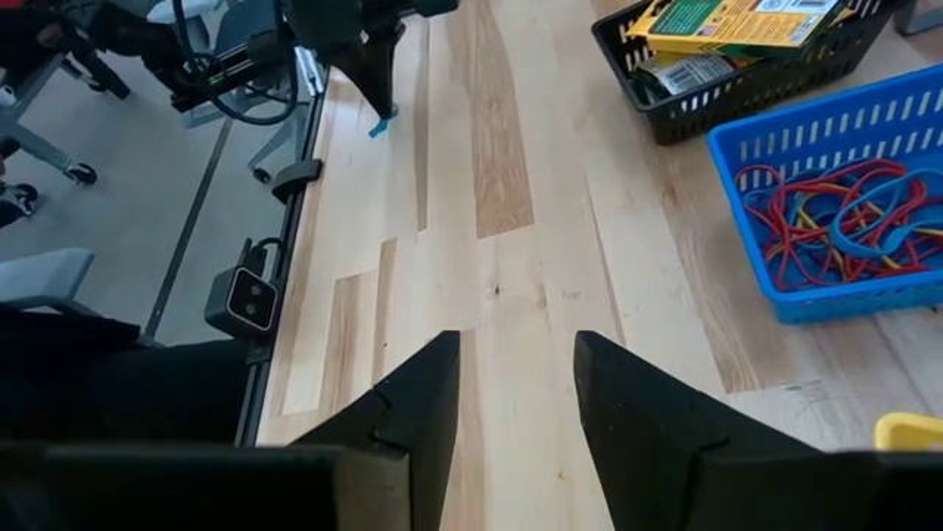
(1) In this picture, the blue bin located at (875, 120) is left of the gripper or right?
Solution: right
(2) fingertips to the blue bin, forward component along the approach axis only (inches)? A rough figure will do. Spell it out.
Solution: seven inches
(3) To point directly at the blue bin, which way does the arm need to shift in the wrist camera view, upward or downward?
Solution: up
